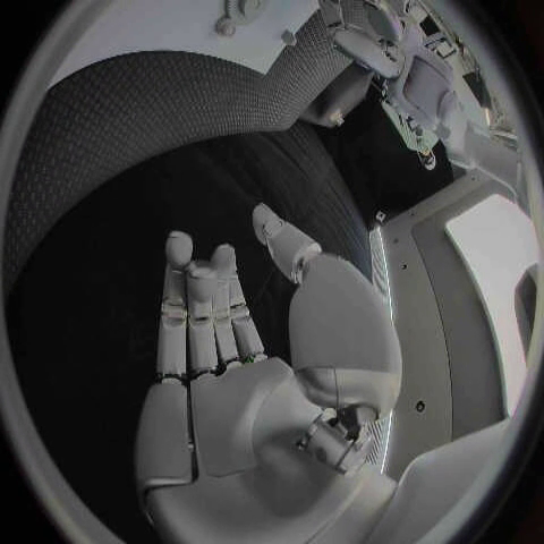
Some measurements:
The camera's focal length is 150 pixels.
the depth at point x=214, y=117? Tell me briefly.
Roughly 238 mm.

What depth does the camera see point x=201, y=115 at? Tell me briefly.
The camera is 206 mm from point x=201, y=115.

distance from point x=214, y=117 to point x=186, y=128? Tell me briefly.
About 67 mm, straight-line.

What's the camera depth reading for point x=186, y=128? Tell me briefly.
206 mm or so.

For this image, determine the depth of point x=158, y=138. Tell me briefly.
171 mm or so.

